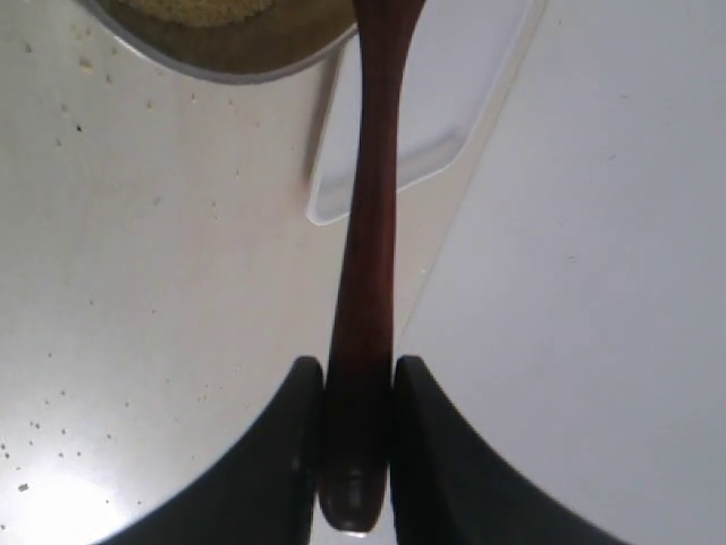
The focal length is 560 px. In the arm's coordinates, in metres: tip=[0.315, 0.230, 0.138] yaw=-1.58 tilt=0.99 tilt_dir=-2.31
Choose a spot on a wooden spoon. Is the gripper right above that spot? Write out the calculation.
Wooden spoon: pixel (369, 204)
Where the gripper would land: (1, 84)
Error right in the picture ~ 0.023 m
Error up in the picture ~ 0.030 m (measured parallel to the ground, though from here the point appears below the landing spot)
Picture right, in the arm's axes = (cos(yaw), sin(yaw)) = (cos(-1.58), sin(-1.58)) = (-0.009, -1.000)
Picture up, in the arm's axes = (-sin(yaw), cos(yaw)) = (1.000, -0.009)
Move = error right * picture right + error up * picture up = 0.023 * (-0.009, -1.000) + 0.030 * (1.000, -0.009) = (0.030, -0.023) m
New position = tip + move = (0.315, 0.230) + (0.030, -0.023) = (0.345, 0.207) m
Length of the move = sqrt(0.030**2 + (-0.023)**2) = 0.038 m
Lined up (within 0.02 m)? 0.038 >= 0.02, so no
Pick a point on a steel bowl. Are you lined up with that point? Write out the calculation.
Steel bowl: pixel (237, 57)
Where the gripper would land: (1, 84)
Error right in the picture ~ 0.048 m
Error up in the picture ~ 0.015 m
Picture right, in the arm's axes = (cos(yaw), sin(yaw)) = (cos(-1.58), sin(-1.58)) = (-0.009, -1.000)
Picture up, in the arm's axes = (-sin(yaw), cos(yaw)) = (1.000, -0.009)
Move = error right * picture right + error up * picture up = 0.048 * (-0.009, -1.000) + 0.015 * (1.000, -0.009) = (0.015, -0.048) m
New position = tip + move = (0.315, 0.230) + (0.015, -0.048) = (0.330, 0.182) m
Length of the move = sqrt(0.015**2 + (-0.048)**2) = 0.050 m
Lined up (within 0.02 m)? 0.050 >= 0.02, so no
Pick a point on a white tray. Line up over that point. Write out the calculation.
White tray: pixel (455, 81)
Where the gripper would land: (1, 84)
Error right in the picture ~ 0.268 m
Error up in the picture ~ -0.144 m
Picture right, in the arm's axes = (cos(yaw), sin(yaw)) = (cos(-1.58), sin(-1.58)) = (-0.009, -1.000)
Picture up, in the arm's axes = (-sin(yaw), cos(yaw)) = (1.000, -0.009)
Move = error right * picture right + error up * picture up = 0.268 * (-0.009, -1.000) + (-0.144) * (1.000, -0.009) = (-0.146, -0.267) m
New position = tip + move = (0.315, 0.230) + (-0.146, -0.267) = (0.169, -0.037) m
Length of the move = sqrt((-0.146)**2 + (-0.267)**2) = 0.304 m
Lined up before moving (within 0.02 m)? 0.304 >= 0.02, so no
